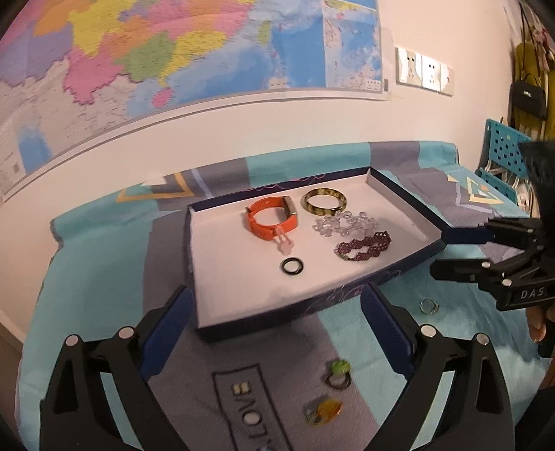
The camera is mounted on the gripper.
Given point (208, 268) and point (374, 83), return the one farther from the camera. point (374, 83)
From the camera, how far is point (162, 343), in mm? 71 millimeters
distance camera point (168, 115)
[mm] 285 millimeters
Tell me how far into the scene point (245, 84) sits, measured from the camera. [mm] 295 millimeters
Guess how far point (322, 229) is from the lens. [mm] 263 millimeters
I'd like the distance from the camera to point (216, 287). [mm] 208 millimeters
